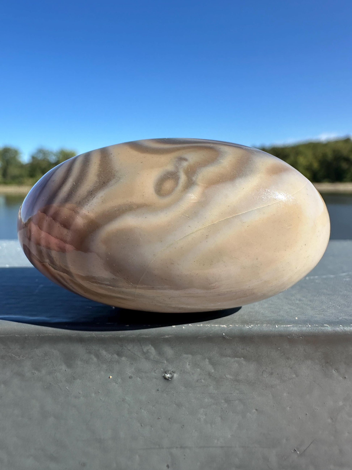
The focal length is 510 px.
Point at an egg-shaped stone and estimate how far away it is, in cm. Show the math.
Pixel: (173, 225)
Edges: (18, 223), (328, 225)
Span in pixels = √((328 − 18)² + (225 − 223)²) = 310 px
Real span ≈ 7.3 cm
Distance = focal length × real span ÷ span in pixels = 510 × 7.3 ÷ 310 = 12.0 cm
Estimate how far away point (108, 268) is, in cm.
11.8
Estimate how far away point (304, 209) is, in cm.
12.3
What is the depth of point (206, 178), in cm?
11.8
